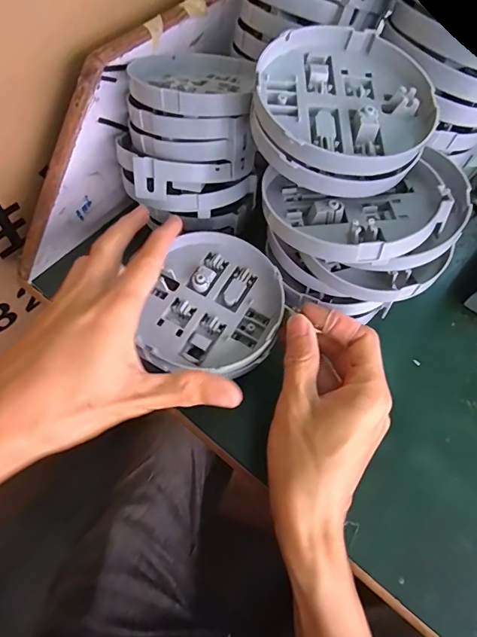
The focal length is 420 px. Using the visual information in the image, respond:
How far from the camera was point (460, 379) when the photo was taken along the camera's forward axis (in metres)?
0.339

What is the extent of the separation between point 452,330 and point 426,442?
10.4cm

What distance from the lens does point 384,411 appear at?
0.247 m

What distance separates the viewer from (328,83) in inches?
10.06

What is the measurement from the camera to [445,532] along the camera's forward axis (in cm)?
28.7

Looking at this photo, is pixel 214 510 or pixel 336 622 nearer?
pixel 336 622

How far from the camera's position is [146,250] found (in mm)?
261

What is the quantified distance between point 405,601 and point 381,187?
0.256 metres

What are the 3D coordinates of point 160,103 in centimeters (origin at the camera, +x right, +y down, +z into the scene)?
(-4.9, -13.6, 26.6)

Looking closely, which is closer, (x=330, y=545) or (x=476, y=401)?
(x=330, y=545)

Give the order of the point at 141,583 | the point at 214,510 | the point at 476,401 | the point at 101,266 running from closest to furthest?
the point at 101,266
the point at 476,401
the point at 141,583
the point at 214,510

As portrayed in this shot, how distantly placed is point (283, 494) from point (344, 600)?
0.060 m

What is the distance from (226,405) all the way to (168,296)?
102 millimetres

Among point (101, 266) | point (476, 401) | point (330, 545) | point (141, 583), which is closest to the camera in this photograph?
point (330, 545)

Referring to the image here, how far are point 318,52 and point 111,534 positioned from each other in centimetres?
48.6

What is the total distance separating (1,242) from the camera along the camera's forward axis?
37.3cm

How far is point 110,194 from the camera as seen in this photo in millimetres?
369

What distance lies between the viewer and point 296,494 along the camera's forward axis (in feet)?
0.755

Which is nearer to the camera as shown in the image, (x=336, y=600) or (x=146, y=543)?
(x=336, y=600)

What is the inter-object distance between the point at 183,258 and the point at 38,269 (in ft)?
0.443

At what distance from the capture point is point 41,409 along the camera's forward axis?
0.207 m

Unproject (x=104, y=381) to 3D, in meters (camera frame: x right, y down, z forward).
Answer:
(-0.070, 0.033, 0.222)

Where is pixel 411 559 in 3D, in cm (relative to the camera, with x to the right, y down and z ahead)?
(11.4, 16.0, 27.9)
